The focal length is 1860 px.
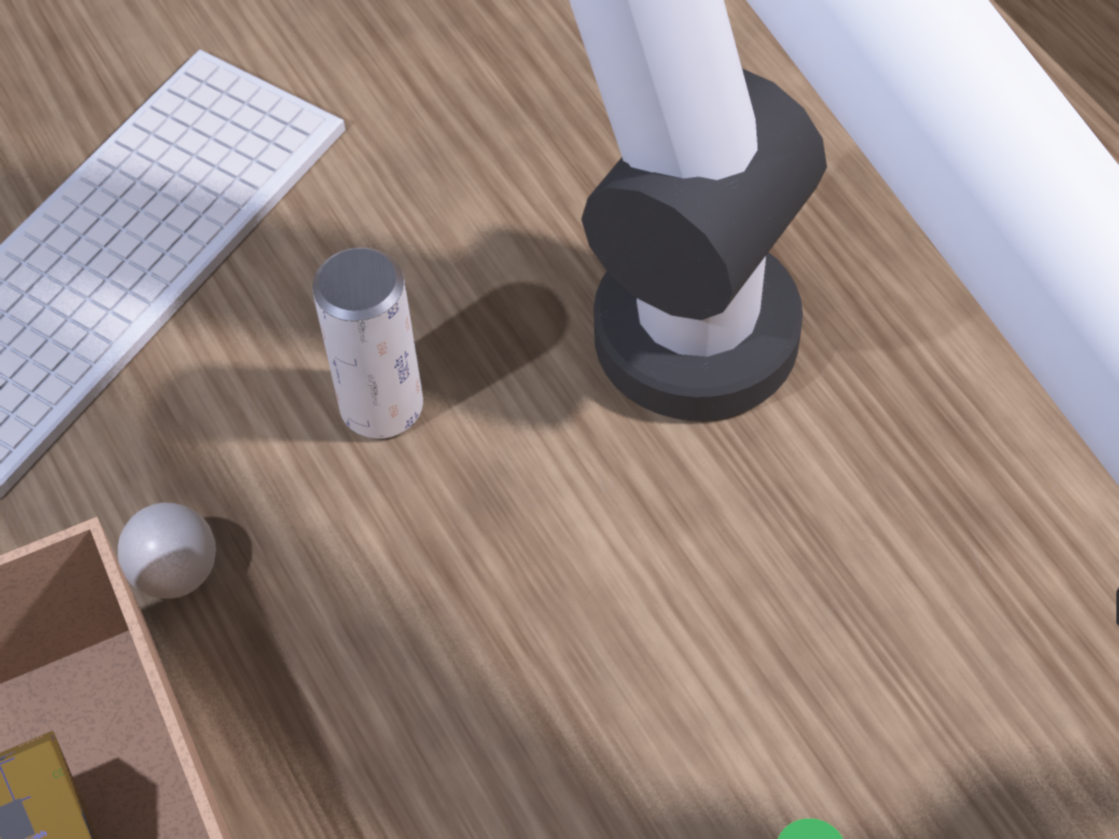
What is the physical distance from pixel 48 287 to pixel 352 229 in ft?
0.670

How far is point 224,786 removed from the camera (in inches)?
41.32

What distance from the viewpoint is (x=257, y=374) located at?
3.948 ft

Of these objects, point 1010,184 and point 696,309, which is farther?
point 696,309

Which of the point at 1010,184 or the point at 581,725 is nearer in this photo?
the point at 1010,184

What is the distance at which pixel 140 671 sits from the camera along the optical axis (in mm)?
1086

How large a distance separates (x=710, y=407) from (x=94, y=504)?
1.267 feet

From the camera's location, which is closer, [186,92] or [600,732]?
[600,732]

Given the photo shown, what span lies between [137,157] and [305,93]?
0.131m

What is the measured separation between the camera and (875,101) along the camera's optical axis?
0.749 meters

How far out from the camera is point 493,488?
115.2 cm

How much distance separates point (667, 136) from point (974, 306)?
1.014ft

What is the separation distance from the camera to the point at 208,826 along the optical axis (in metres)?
0.910

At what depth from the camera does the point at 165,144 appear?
1291 mm

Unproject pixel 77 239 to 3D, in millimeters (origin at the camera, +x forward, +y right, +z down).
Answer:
(1248, -323, -121)

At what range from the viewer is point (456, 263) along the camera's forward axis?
1249 mm

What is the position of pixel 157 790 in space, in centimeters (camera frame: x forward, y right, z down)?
(104.6, -22.6, 20.8)
